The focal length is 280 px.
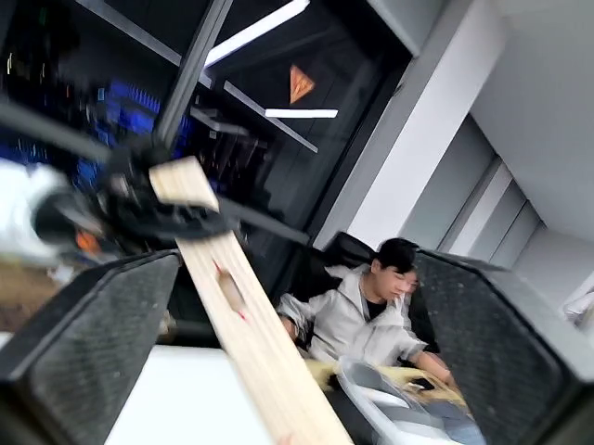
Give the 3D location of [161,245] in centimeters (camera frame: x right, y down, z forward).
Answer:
(-9.4, 0.4, 19.7)

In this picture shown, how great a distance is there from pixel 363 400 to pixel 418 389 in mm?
500

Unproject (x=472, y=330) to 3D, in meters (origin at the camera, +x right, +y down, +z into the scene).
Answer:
(0.043, 0.022, 0.069)

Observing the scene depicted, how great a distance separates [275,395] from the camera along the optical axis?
6.58 inches

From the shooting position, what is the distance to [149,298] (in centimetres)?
7.8

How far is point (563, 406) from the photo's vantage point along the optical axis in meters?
0.05

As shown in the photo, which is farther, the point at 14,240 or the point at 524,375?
the point at 14,240

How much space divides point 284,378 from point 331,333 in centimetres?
104.0

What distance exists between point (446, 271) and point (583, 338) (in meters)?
0.03

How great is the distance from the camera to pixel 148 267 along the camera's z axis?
77 mm

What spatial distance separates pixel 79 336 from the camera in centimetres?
5.4

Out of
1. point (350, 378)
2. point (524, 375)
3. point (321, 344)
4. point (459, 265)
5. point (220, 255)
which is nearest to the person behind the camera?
point (524, 375)

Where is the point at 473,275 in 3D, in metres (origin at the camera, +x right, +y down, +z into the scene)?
(0.044, 0.009, 0.070)

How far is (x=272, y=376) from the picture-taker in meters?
0.17

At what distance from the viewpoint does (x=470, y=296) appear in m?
0.07

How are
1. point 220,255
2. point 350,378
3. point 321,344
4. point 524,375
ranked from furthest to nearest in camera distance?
point 321,344 > point 350,378 > point 220,255 > point 524,375

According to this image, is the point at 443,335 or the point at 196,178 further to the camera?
the point at 196,178

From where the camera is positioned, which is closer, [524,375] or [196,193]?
[524,375]

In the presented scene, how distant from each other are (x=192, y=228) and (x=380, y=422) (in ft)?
1.99

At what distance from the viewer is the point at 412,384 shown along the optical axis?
103.1cm

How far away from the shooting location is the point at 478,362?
0.07 metres

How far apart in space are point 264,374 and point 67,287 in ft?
0.43

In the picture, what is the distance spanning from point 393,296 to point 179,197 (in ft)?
3.52
